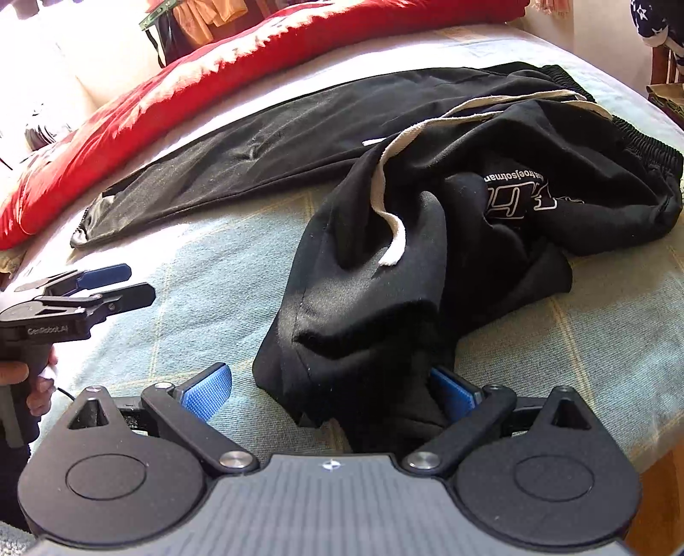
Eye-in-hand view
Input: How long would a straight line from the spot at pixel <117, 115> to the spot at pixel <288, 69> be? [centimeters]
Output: Close to 50.8 cm.
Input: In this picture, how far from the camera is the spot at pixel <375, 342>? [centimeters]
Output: Around 12.7 cm.
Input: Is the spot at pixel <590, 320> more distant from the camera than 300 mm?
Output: no
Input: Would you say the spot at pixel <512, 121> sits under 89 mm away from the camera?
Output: no
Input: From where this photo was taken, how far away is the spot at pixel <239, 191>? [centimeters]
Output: The camera is 31.8 cm from the spot at pixel <239, 191>.
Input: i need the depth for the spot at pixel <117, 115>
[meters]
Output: Depth: 0.631 m.
